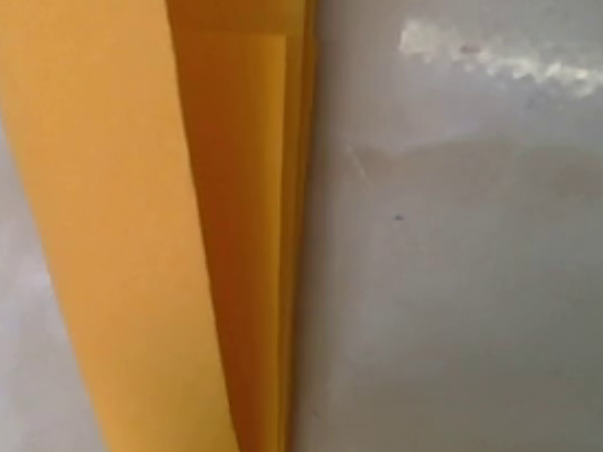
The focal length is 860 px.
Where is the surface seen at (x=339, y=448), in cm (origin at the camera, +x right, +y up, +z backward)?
(0.3, -2.1, -8.1)

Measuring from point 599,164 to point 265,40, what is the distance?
1.08 inches

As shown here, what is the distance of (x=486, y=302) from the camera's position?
0.240ft

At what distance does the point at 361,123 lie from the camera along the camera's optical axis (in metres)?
0.077

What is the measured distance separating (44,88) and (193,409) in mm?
34

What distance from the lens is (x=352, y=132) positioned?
3.04 inches

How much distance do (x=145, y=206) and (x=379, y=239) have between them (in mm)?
21

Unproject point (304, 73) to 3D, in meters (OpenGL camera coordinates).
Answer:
(0.000, 0.013, -0.074)

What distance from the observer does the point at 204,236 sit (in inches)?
2.95

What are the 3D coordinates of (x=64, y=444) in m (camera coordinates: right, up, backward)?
(-0.029, -0.026, -0.100)

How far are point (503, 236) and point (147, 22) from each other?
0.034 meters

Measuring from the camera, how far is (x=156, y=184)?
0.248 feet

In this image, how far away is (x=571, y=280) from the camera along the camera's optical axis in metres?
0.070

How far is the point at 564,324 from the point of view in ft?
0.230

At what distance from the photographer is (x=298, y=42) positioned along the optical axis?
7.3 centimetres

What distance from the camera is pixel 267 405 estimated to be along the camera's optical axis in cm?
7.9

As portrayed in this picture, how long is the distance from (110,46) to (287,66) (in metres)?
0.016
